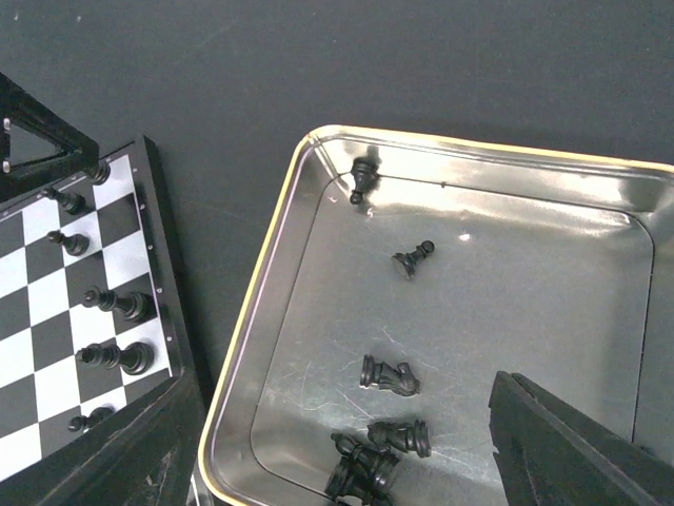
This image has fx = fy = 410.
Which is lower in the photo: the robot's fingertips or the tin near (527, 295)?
The robot's fingertips are lower in the photo.
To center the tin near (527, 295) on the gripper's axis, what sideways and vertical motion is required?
Shift 9.8 cm right and 4.2 cm down.
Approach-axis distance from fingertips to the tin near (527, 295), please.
About 11.5 cm, forward only.
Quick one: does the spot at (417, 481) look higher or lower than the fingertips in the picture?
The spot at (417, 481) is lower in the picture.
